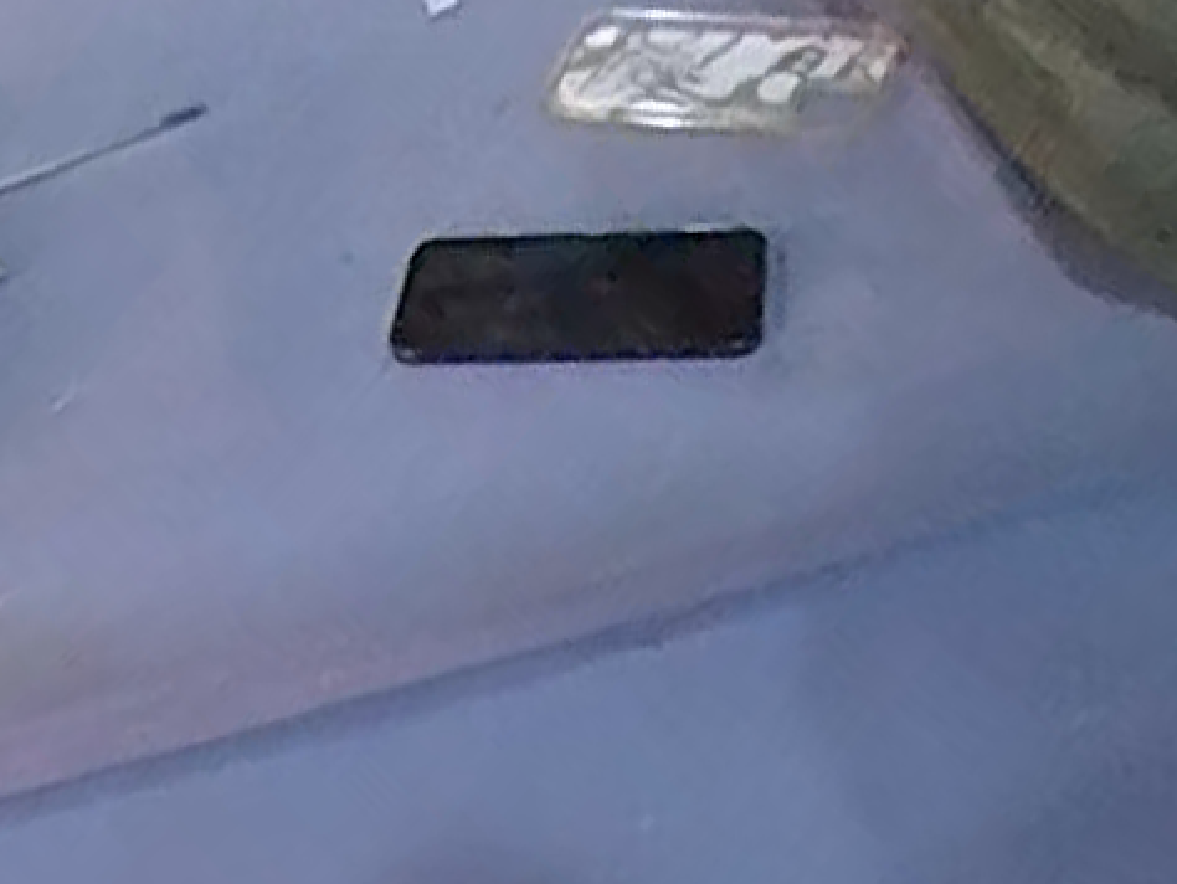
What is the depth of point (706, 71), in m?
0.87
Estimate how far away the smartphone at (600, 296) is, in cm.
76.6
